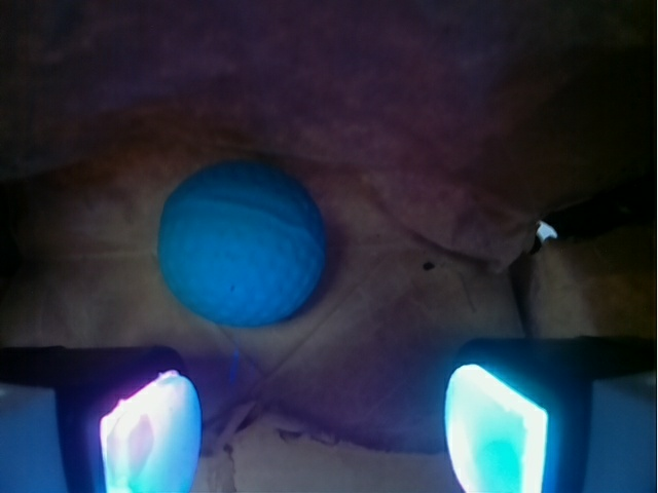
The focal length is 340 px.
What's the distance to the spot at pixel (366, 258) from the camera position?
Around 103 mm
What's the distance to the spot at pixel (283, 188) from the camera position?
Around 76 mm
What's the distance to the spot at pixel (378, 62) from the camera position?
Around 60 mm
